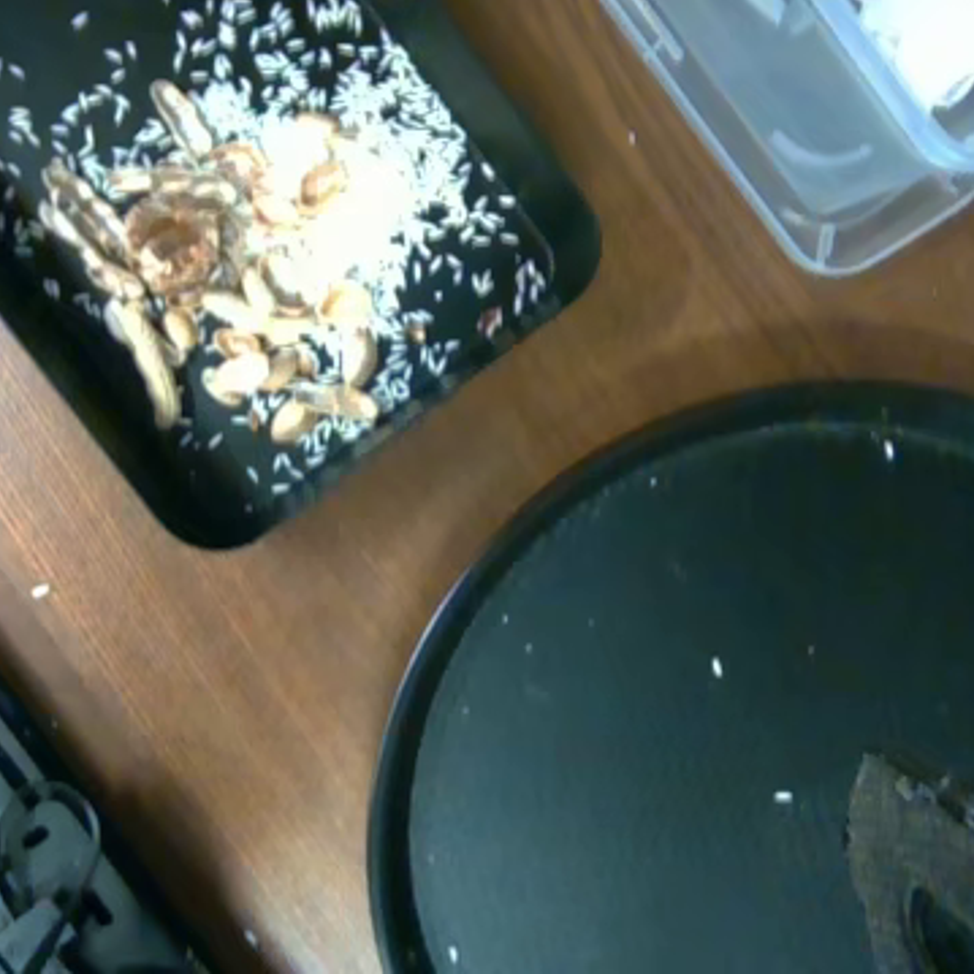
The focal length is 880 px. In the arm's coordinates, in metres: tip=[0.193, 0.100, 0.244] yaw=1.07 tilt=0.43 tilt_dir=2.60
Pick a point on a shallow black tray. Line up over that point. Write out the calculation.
Shallow black tray: pixel (959, 609)
Going straight down, the gripper lands at: (411, 553)
Gap right in the image ≈ 0.223 m
Gap up in the image ≈ -0.020 m
Image right, in the arm's axes = (cos(yaw), sin(yaw)) = (cos(1.07), sin(1.07)) = (0.480, 0.877)
Image up, in the arm's axes = (-sin(yaw), cos(yaw)) = (-0.877, 0.480)
Move = gap right · image right + gap up · image up = 0.223 · (0.480, 0.877) + (-0.020) · (-0.877, 0.480) = (0.125, 0.186) m
Goal = tip + move = (0.193, 0.100) + (0.125, 0.186) = (0.318, 0.286) m
Distance to move = √(0.125² + 0.186²) = 0.224 m
Lined up before moving (within 0.02 m)? 0.224 ≥ 0.02, so no
